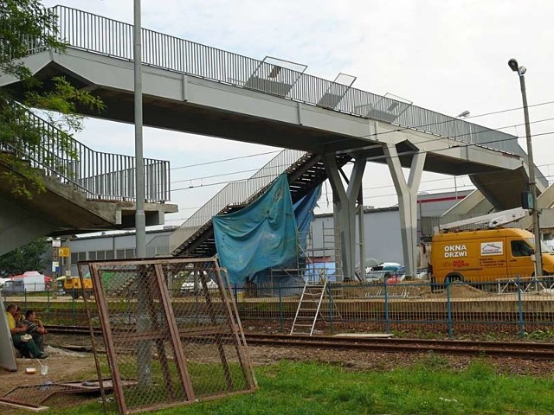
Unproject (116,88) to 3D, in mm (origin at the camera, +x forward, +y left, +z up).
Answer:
(22344, 4823, 3575)

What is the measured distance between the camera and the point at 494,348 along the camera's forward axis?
1642cm

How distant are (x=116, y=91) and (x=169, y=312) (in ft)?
44.4

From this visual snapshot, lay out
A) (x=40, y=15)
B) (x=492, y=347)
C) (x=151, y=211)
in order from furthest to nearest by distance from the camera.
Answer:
1. (x=151, y=211)
2. (x=492, y=347)
3. (x=40, y=15)

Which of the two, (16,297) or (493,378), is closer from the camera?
(493,378)

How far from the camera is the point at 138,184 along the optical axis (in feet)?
42.9

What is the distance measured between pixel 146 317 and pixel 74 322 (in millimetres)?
20765

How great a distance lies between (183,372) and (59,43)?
20.7ft

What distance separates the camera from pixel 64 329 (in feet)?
90.8

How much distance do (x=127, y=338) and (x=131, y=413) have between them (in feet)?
3.45

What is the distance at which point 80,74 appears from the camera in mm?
21297

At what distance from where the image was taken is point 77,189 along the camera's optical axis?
18953mm

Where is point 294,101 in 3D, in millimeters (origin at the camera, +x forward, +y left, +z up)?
(28656, -684, 4085)

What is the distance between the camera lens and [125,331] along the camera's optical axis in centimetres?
1145

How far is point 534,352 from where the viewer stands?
15.2m

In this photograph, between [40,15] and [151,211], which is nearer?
[40,15]

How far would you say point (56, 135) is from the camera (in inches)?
504

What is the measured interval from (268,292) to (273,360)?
1361 cm

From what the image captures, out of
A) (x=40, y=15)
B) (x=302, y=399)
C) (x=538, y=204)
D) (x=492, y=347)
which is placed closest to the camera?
(x=302, y=399)

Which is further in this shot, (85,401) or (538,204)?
(538,204)

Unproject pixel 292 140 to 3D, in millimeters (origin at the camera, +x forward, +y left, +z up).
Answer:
(32375, -659, 2920)

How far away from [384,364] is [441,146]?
2206 centimetres

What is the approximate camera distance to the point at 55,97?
496 inches
